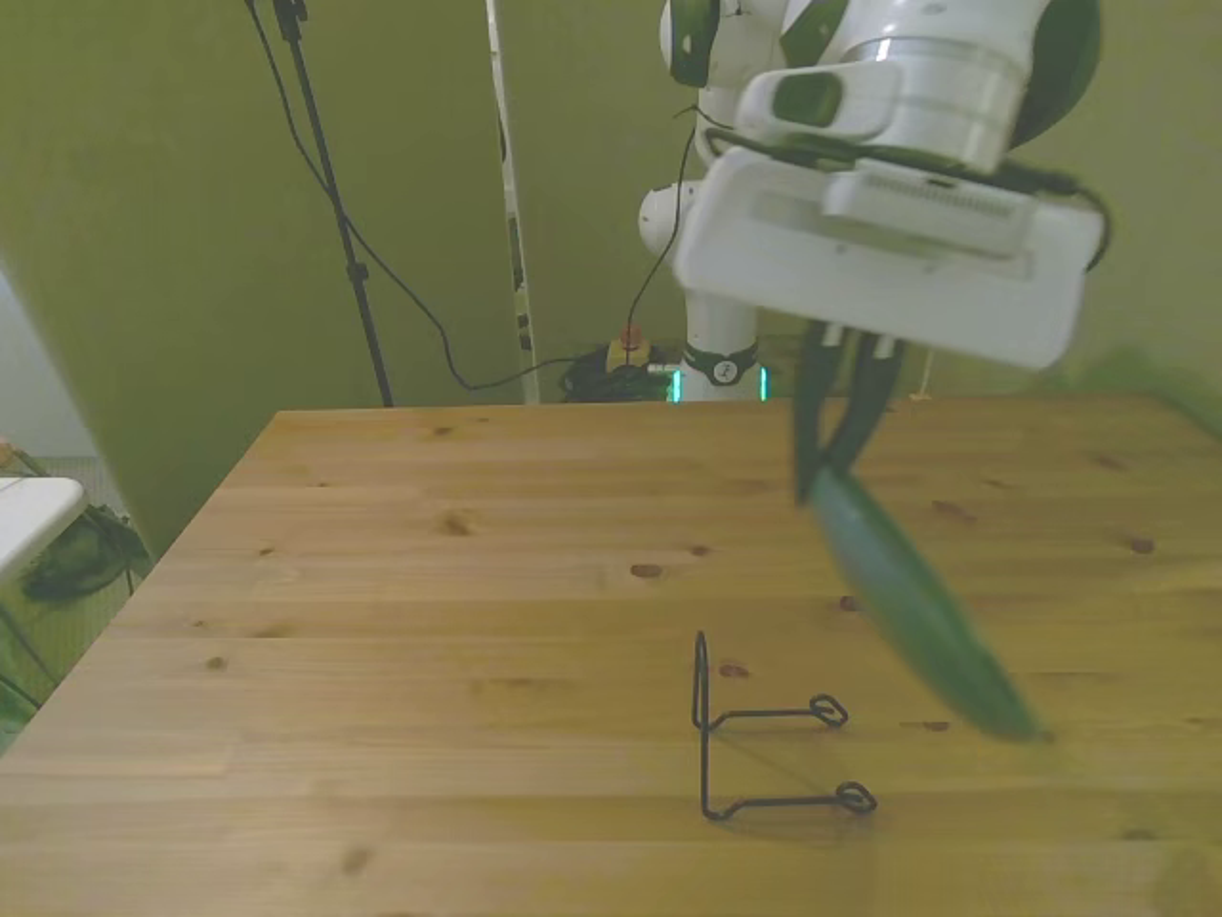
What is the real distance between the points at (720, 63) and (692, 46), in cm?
3.5
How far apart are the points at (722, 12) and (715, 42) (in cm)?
2.7
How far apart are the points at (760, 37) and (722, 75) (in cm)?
5.2
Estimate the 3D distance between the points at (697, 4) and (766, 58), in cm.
8.5
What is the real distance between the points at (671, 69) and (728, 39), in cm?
6.7
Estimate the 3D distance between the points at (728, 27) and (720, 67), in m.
0.039
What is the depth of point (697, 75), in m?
0.768
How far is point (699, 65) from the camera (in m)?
0.756
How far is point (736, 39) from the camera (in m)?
0.734
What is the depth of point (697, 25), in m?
0.726
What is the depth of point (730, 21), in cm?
72.2
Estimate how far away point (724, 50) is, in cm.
74.3
